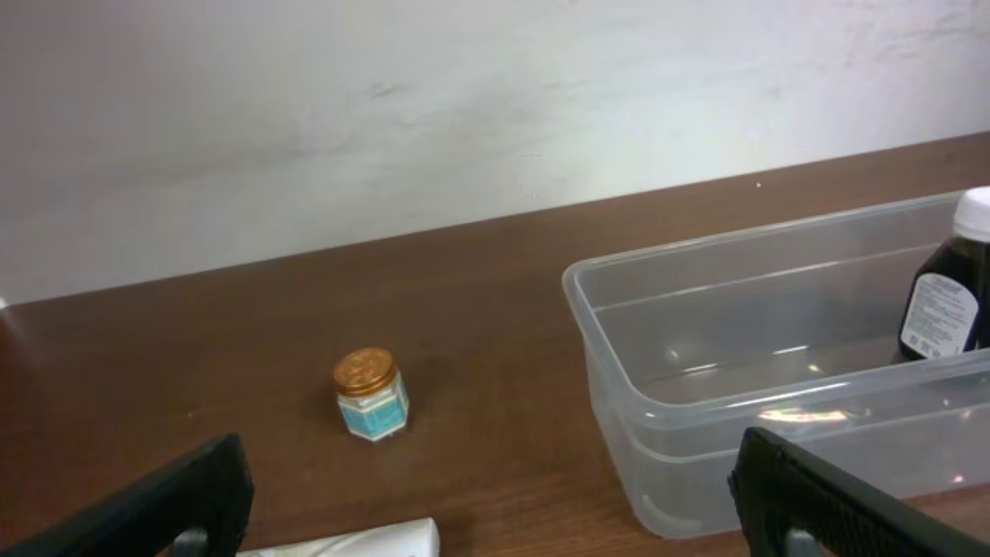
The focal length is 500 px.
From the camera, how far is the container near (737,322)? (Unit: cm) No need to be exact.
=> 33
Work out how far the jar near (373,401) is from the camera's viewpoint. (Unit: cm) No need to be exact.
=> 32
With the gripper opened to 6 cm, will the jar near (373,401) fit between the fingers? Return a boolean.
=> true
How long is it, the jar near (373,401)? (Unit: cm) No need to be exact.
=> 6
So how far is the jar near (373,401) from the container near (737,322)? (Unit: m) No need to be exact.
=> 0.24
